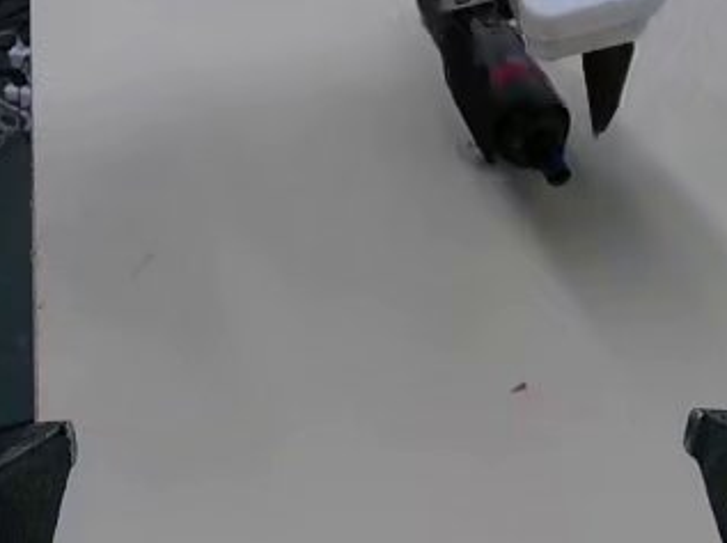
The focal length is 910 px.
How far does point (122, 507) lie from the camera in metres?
0.268

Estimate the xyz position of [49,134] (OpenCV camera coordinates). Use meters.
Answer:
(-0.143, -0.063, 0.409)

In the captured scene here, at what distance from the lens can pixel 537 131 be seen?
0.366 metres

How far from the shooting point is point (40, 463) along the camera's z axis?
0.089 meters

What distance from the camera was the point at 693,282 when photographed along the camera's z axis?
344 millimetres

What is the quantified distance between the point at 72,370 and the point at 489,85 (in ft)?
0.633

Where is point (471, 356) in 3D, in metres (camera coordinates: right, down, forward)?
(0.037, 0.030, 0.315)

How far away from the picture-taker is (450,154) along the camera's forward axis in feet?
1.293

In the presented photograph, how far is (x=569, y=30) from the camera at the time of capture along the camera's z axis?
0.287 meters

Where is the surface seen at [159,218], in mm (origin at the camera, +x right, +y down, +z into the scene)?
(-83, -21, 366)

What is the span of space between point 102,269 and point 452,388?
0.143 m

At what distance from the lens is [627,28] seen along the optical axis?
0.294m

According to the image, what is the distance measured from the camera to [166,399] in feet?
0.983

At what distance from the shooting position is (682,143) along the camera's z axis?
40.6 centimetres
